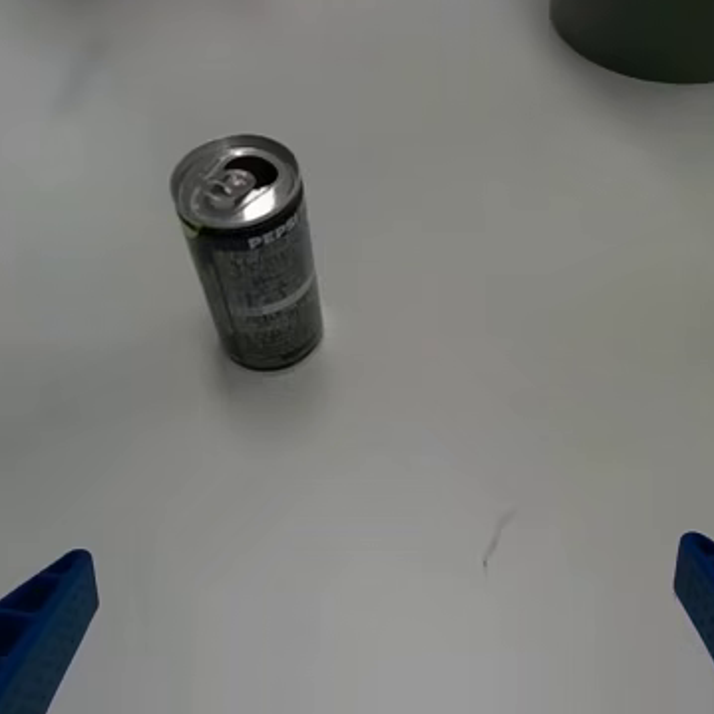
The can, length end to end? No need to be exact.

4 inches

Grasp planning: width of the can? No need to be exact.

2 inches

Work out how far the can is from the camera's viewpoint. No need to be exact.

12 inches

